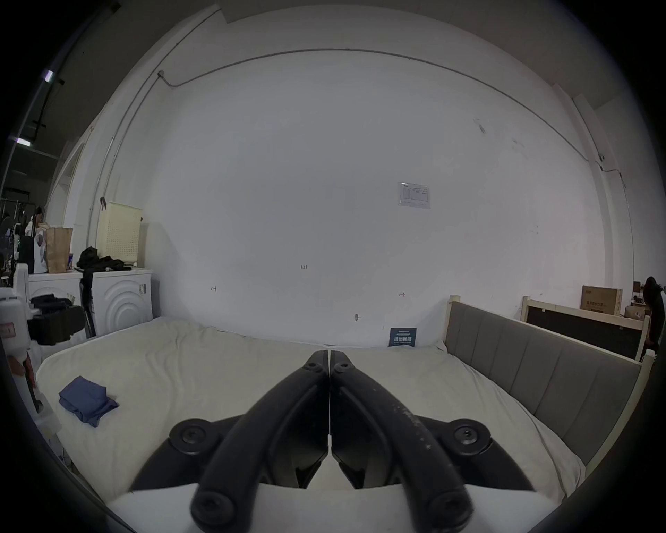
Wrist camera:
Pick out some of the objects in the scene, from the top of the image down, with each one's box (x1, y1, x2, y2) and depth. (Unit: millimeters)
- white paper notice: [399, 183, 430, 209]; 1147 mm
- dark blue sign: [388, 328, 417, 347]; 1146 mm

